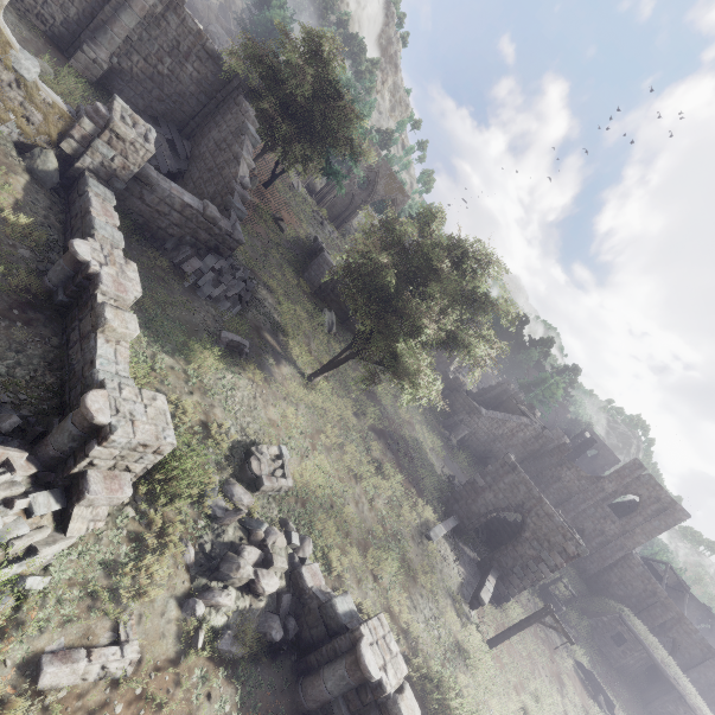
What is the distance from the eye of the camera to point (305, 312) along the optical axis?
78.2 ft

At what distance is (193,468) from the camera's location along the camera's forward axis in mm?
9328

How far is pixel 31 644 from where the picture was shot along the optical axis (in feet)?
17.7

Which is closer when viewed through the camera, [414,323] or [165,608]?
[165,608]

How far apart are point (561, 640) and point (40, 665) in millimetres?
29811

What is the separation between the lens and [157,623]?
686cm

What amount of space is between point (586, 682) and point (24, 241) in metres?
34.8

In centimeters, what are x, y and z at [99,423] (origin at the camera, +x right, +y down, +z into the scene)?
(-438, 113, 640)

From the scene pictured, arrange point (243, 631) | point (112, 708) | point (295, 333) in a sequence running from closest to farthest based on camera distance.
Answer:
point (112, 708) → point (243, 631) → point (295, 333)

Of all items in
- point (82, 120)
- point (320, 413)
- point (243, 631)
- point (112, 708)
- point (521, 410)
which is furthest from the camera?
point (521, 410)

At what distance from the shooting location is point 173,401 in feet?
34.6

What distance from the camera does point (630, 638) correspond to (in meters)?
26.8

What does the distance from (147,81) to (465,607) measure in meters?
28.3

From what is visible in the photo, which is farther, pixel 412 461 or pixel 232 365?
pixel 412 461

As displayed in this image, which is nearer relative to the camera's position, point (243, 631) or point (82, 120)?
point (243, 631)

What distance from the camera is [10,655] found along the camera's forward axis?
5.17 metres

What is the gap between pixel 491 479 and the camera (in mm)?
21850

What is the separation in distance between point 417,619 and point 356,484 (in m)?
5.26

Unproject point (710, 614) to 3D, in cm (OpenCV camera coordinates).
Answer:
(5780, 4214, 6127)

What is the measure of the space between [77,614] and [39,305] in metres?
6.79

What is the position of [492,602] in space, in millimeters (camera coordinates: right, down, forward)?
(7315, 13298, 20264)

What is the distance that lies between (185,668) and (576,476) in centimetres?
4009

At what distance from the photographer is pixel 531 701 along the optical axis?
54.4 feet
